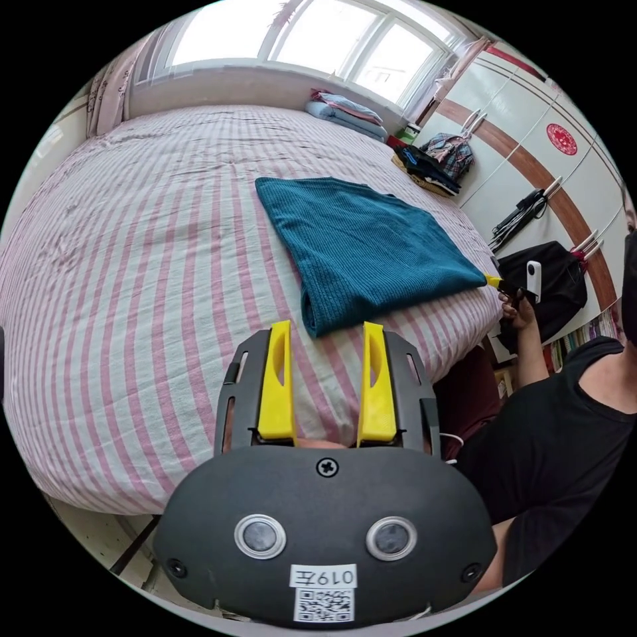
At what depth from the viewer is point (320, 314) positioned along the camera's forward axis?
0.217m

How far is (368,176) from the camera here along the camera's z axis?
55.5 cm

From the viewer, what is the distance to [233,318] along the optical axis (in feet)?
0.672

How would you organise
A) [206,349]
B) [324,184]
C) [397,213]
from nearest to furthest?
[206,349], [324,184], [397,213]

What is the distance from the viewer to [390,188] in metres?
0.578

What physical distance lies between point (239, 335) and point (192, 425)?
110mm

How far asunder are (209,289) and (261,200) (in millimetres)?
216

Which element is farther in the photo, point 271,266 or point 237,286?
point 271,266

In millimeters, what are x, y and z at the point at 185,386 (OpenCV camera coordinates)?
(-139, 64, 152)

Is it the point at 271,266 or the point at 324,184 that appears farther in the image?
the point at 324,184

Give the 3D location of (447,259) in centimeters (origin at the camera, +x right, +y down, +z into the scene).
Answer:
(35.7, -18.3, 44.3)

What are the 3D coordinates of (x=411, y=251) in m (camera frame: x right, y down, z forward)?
(0.199, -0.162, 0.373)

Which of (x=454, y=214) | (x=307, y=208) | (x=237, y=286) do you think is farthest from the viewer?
(x=454, y=214)

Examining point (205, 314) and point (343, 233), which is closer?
point (205, 314)

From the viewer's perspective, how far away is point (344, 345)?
237mm

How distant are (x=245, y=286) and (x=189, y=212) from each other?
19.7cm

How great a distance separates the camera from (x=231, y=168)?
340 millimetres

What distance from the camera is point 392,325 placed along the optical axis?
0.910 feet

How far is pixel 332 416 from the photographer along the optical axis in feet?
0.649

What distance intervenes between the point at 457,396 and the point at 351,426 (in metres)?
0.500

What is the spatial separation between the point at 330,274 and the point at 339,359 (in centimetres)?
11.0

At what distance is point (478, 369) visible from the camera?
1.629 feet

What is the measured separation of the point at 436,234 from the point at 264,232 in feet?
1.743
